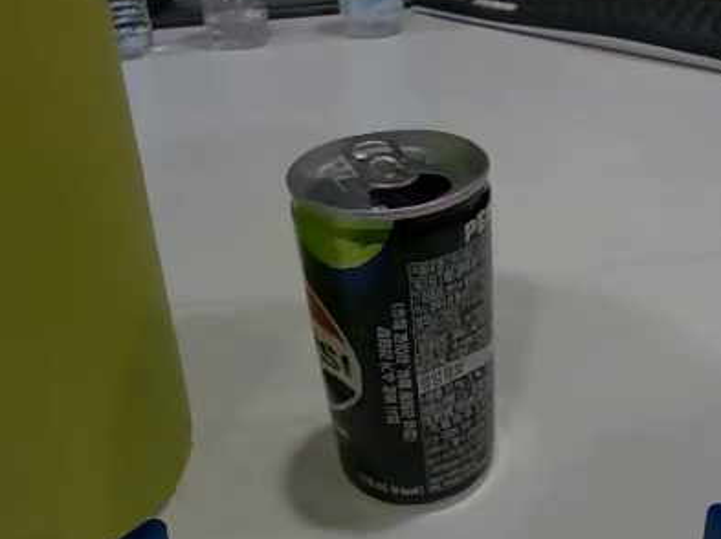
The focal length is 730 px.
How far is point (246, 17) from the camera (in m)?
0.702
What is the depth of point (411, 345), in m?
0.188
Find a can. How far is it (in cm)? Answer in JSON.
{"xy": [395, 325], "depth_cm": 18.4}
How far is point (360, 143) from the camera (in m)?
0.203
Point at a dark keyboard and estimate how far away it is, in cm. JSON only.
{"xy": [643, 22], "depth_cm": 62.5}
